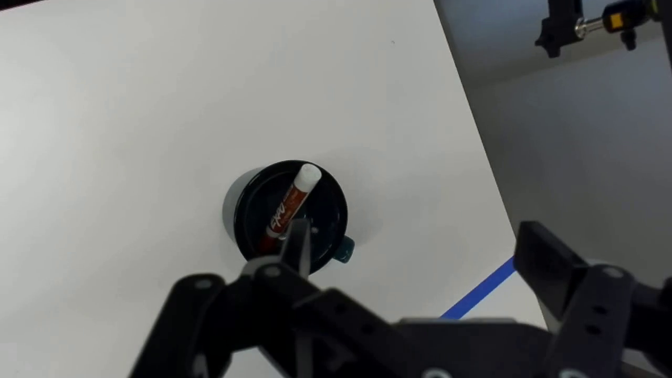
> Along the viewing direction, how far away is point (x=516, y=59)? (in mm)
Approximately 1222 millimeters
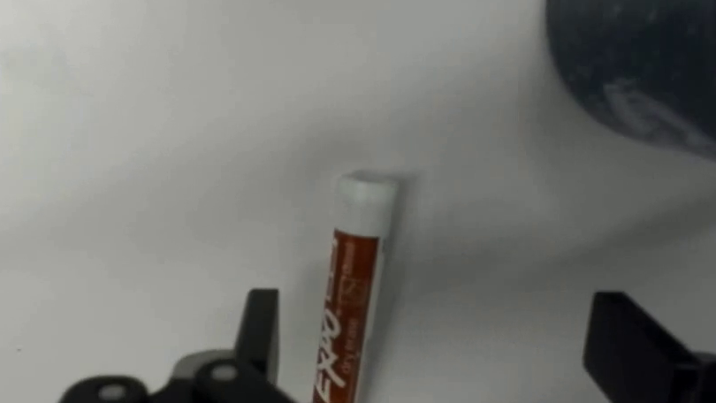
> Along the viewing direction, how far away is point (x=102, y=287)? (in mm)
Approximately 213 millimeters
